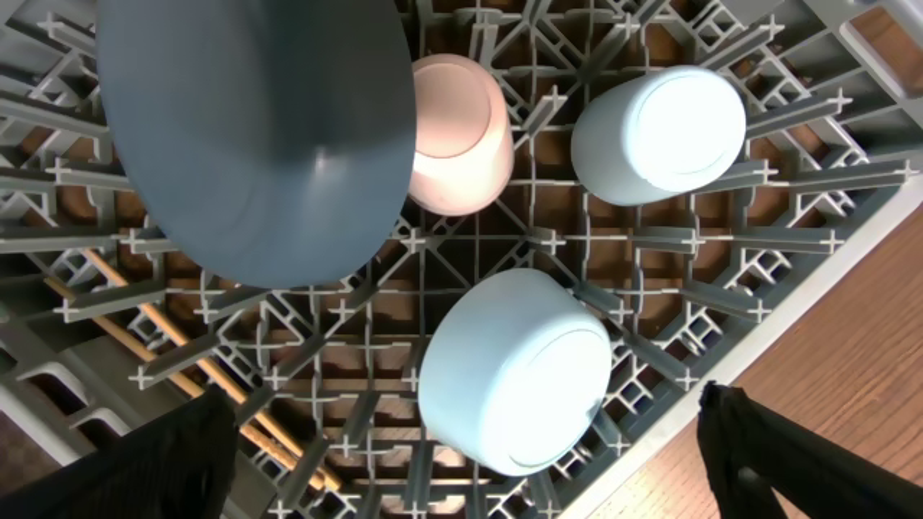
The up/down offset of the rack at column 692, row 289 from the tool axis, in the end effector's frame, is 8.1 centimetres down.
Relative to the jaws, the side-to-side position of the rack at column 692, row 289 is 16.0 centimetres to the right.
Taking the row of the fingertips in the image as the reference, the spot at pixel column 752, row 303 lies above it.
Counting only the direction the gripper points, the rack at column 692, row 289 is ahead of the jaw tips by 21.1 centimetres.
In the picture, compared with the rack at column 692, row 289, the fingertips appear lower.
